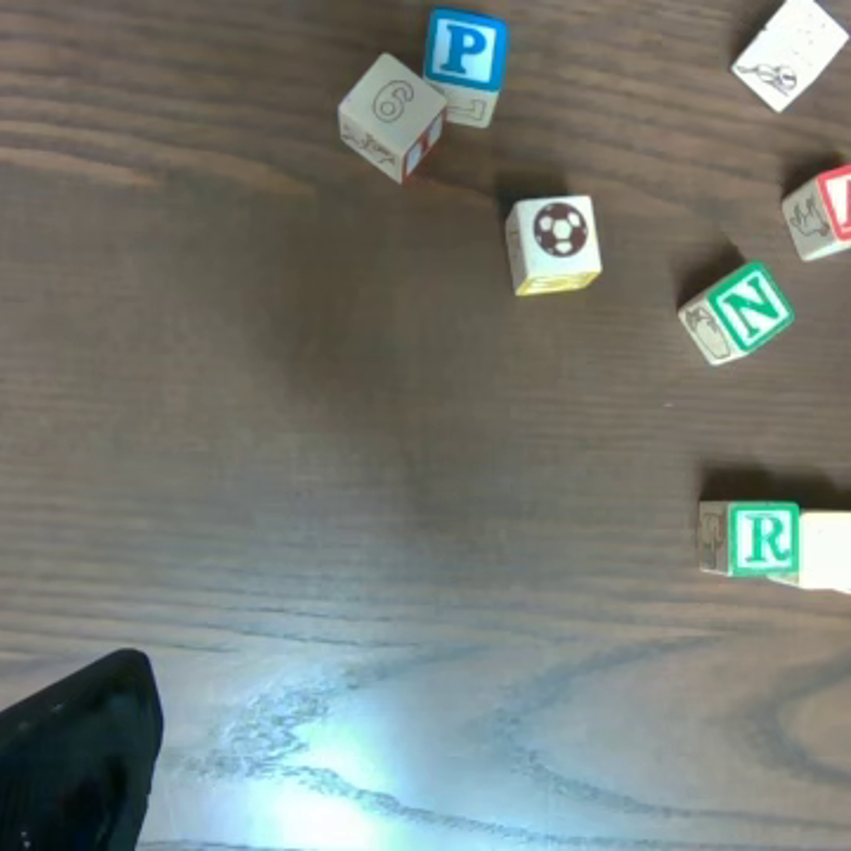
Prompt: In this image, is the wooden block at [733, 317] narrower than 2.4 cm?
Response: nope

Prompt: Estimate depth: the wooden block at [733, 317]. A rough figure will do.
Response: Close to 30 cm.

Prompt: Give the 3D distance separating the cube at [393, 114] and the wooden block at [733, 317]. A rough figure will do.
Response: Around 15 cm.

